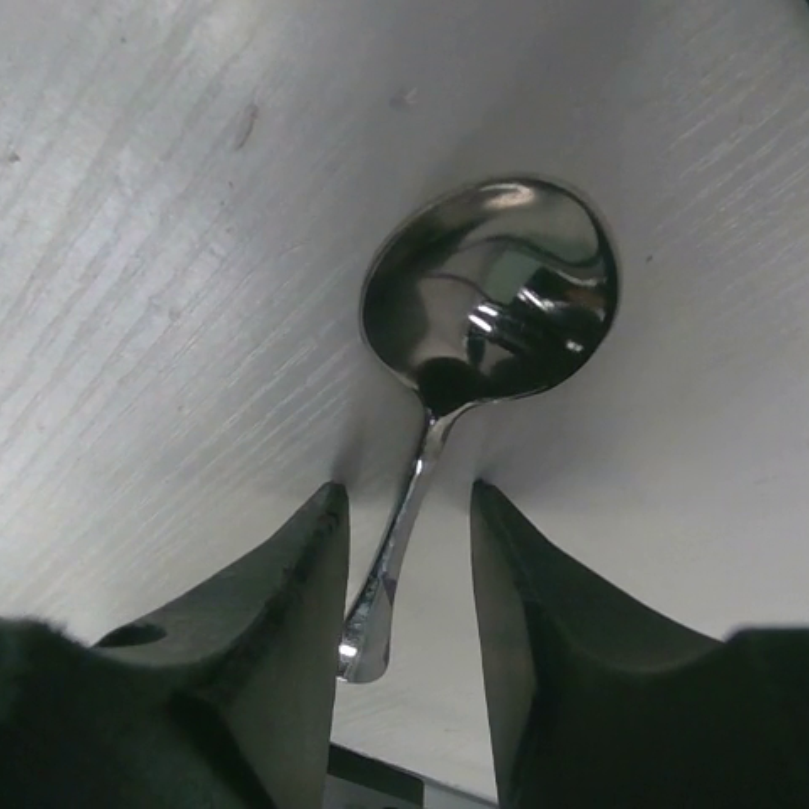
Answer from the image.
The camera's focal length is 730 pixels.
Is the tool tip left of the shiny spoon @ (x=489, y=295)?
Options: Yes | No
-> Yes
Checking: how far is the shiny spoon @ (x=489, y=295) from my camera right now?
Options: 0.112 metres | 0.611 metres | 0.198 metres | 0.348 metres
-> 0.112 metres
